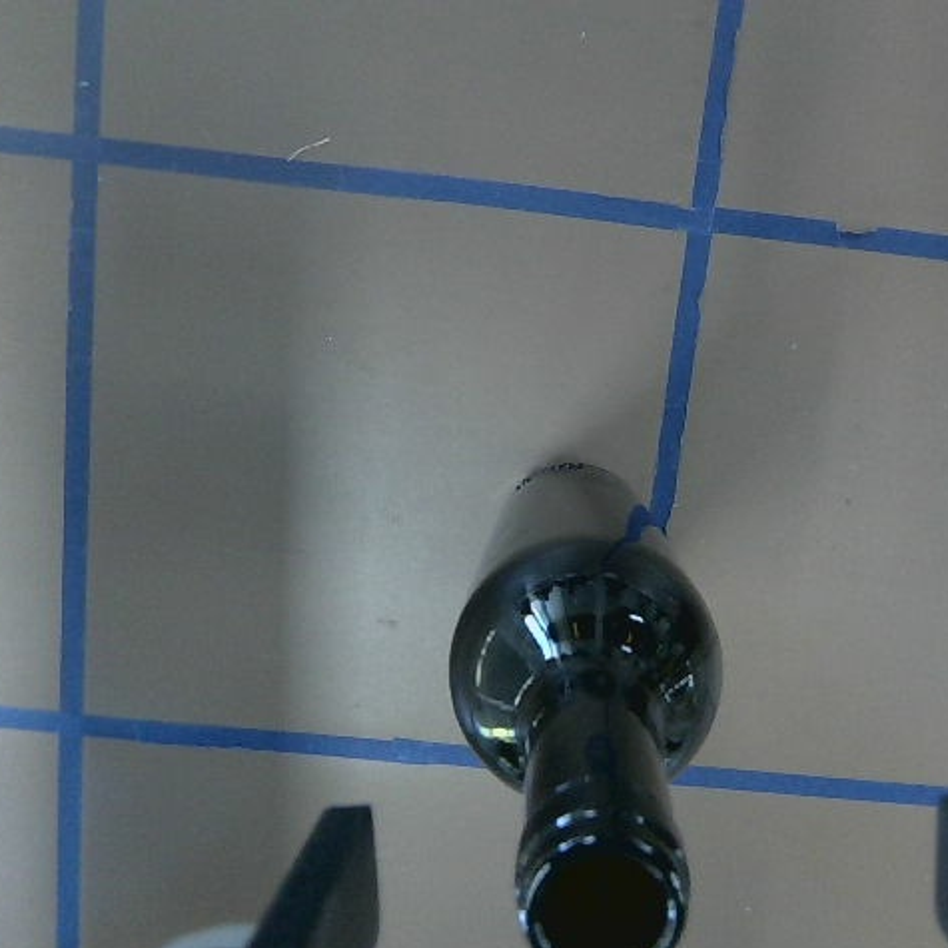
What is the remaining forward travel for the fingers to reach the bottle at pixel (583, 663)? 5.6 centimetres.
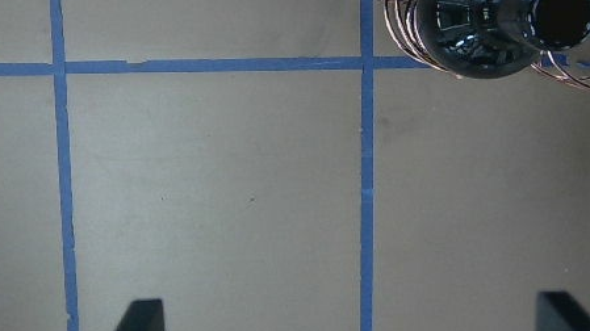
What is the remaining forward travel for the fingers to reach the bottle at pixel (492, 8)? 12.3 centimetres.
